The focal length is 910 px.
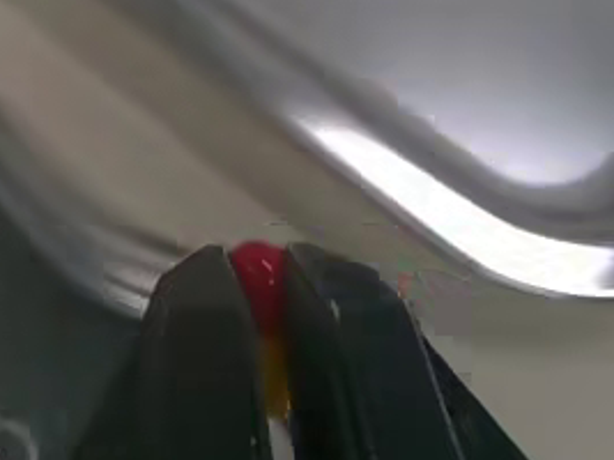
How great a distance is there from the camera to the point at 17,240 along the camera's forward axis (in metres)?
0.193

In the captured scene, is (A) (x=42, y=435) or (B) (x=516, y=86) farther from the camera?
(B) (x=516, y=86)

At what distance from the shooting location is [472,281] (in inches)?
7.99

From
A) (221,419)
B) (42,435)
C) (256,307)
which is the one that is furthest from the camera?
(42,435)

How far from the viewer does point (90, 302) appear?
191 mm

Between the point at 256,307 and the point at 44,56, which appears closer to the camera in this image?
the point at 256,307

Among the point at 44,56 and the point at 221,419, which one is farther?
the point at 44,56

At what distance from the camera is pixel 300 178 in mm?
208

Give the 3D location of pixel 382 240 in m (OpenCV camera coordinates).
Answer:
(0.016, 0.002, 0.205)

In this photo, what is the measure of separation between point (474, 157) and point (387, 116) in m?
0.022

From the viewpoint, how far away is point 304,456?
0.081 m

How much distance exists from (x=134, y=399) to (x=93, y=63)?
0.157 meters

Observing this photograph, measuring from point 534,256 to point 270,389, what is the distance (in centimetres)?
10.1

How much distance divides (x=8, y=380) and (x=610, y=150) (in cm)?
14.3

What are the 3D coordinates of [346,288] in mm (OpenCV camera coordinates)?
(3, 5, 86)

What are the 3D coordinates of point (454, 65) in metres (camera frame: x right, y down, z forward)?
(0.034, -0.039, 0.219)

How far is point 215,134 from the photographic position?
0.689ft

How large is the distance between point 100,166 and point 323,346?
13.7cm

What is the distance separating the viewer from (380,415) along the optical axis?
70mm

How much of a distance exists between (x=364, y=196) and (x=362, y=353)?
112 mm

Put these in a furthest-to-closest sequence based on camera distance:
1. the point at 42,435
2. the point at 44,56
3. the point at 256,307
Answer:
1. the point at 44,56
2. the point at 42,435
3. the point at 256,307

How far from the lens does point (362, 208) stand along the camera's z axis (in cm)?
20.7

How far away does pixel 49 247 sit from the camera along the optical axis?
0.626ft
